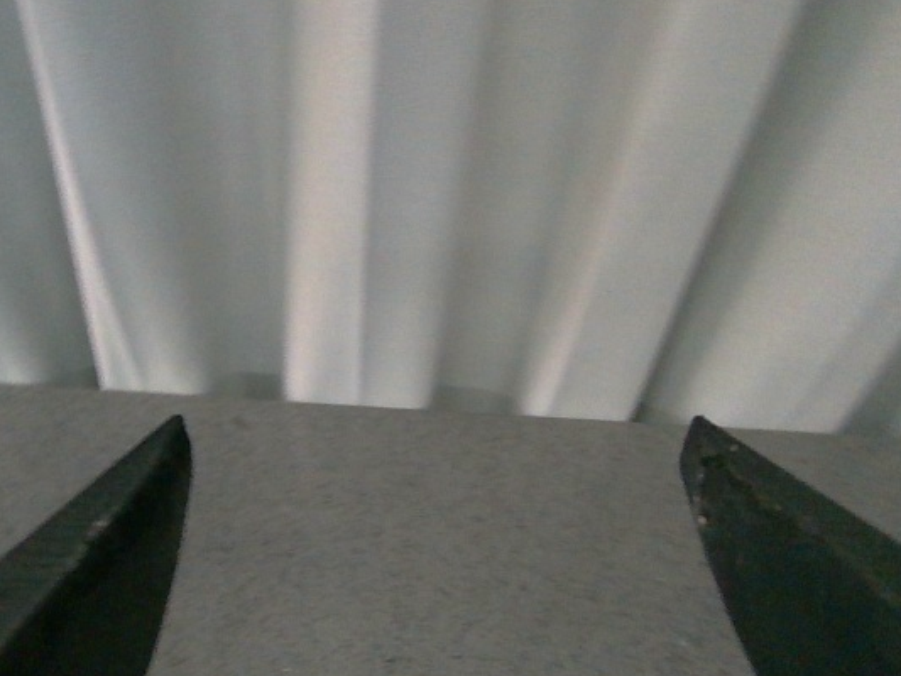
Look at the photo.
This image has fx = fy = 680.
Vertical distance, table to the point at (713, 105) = 29 centimetres
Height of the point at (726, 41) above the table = 32 centimetres
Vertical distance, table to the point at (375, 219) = 20 centimetres
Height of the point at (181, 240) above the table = 16 centimetres
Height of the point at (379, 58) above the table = 30 centimetres
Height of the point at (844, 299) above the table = 17 centimetres
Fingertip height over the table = 33 centimetres
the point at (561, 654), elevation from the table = 0 centimetres
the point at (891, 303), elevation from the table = 16 centimetres
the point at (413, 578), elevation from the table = 0 centimetres
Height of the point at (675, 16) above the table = 33 centimetres
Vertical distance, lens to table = 41 centimetres
